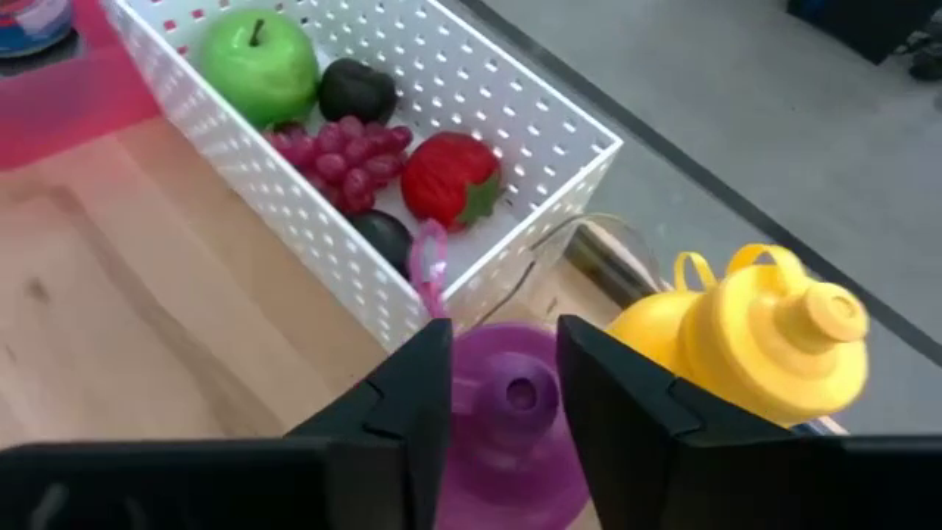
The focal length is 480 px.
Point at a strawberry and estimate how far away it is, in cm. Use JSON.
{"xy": [448, 175], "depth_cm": 30.1}
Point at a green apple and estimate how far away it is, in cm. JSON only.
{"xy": [264, 65], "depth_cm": 31.6}
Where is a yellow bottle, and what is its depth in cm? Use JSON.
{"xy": [766, 331], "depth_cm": 14.1}
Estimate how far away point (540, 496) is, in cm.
10.9
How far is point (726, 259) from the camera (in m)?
1.418
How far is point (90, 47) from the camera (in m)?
0.357
